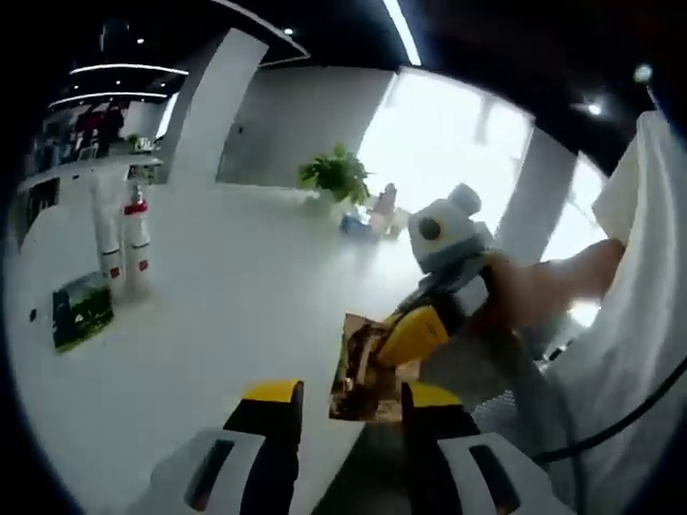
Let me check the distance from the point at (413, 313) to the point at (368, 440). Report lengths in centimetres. Approximately 16.3 centimetres
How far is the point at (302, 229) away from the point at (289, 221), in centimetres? Approximately 7.3 centimetres
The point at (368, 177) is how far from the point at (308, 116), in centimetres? Approximately 192.4 centimetres
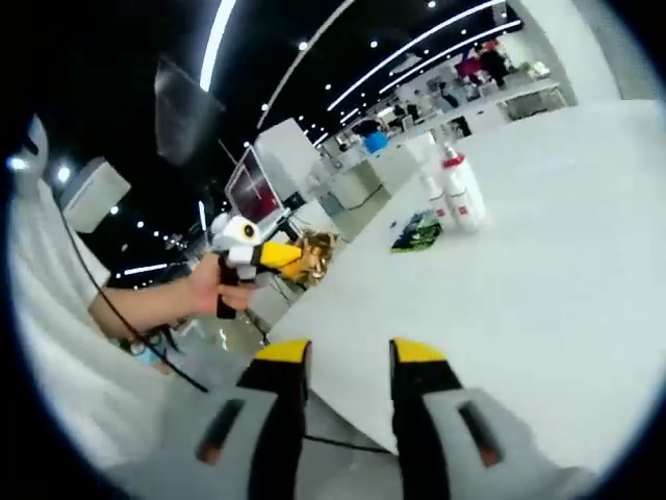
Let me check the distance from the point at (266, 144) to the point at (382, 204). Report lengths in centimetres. Approximately 279.2 centimetres
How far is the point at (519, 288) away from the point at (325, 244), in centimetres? Approximately 24.1 centimetres
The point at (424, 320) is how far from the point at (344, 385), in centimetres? Approximately 13.7 centimetres
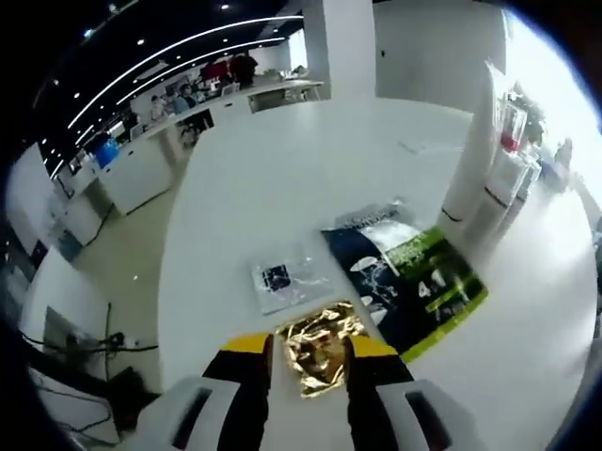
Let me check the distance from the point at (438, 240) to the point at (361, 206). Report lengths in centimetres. Approximately 9.8 centimetres
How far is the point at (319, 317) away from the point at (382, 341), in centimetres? Approximately 5.3 centimetres
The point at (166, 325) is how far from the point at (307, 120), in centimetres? Approximately 55.4 centimetres
